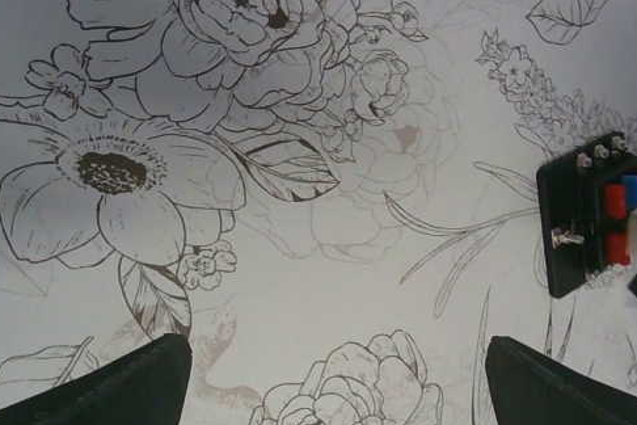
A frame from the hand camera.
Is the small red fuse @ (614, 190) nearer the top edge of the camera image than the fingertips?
Yes.

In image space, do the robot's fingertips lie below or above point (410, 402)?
In the picture, the robot's fingertips are above point (410, 402).

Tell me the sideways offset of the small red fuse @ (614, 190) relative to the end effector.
156 millimeters right, more or less.

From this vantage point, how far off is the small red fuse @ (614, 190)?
Close to 282 millimeters.

